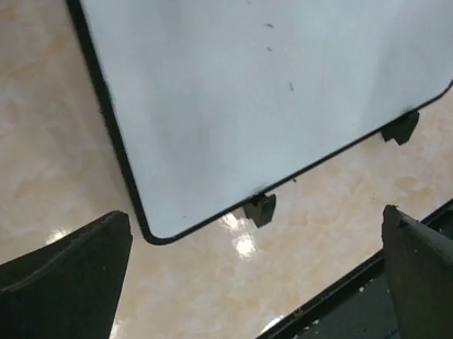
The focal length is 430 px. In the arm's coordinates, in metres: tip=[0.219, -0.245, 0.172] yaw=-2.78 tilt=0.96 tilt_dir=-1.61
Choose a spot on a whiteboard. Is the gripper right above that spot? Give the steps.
Whiteboard: at (258, 33)
Where the gripper would land: (163, 197)
Error right in the image ≈ 0.034 m
Error up in the image ≈ 0.083 m
Image right, in the arm's axes = (cos(yaw), sin(yaw)) = (cos(-2.78), sin(-2.78)) = (-0.935, -0.354)
Image up, in the arm's axes = (-sin(yaw), cos(yaw)) = (0.354, -0.935)
Move = error right * image right + error up * image up = 0.034 * (-0.935, -0.354) + 0.083 * (0.354, -0.935) = (-0.002, -0.090) m
New position = tip + move = (0.219, -0.245) + (-0.002, -0.090) = (0.217, -0.335) m
Length of the move = sqrt((-0.002)^2 + (-0.090)^2) = 0.090 m
Lined up (within 0.02 m)? 0.090 >= 0.02, so no
